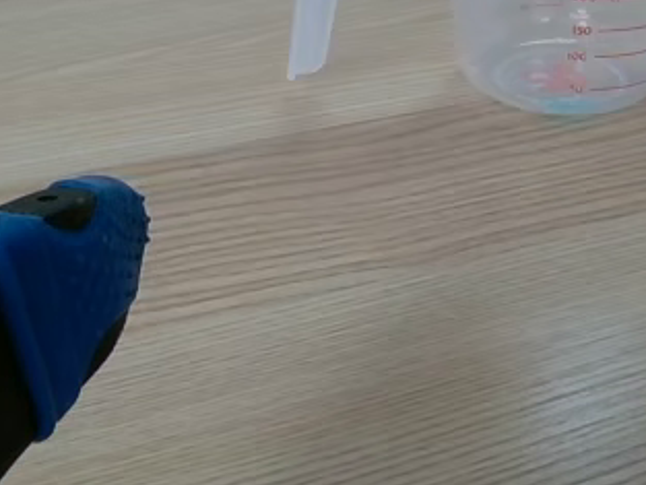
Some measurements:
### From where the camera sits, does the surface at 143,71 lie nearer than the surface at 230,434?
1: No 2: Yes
1

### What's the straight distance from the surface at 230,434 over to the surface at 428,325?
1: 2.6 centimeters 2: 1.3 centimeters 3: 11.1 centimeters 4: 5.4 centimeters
4

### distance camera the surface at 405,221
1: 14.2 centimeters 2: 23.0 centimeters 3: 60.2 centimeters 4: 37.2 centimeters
2

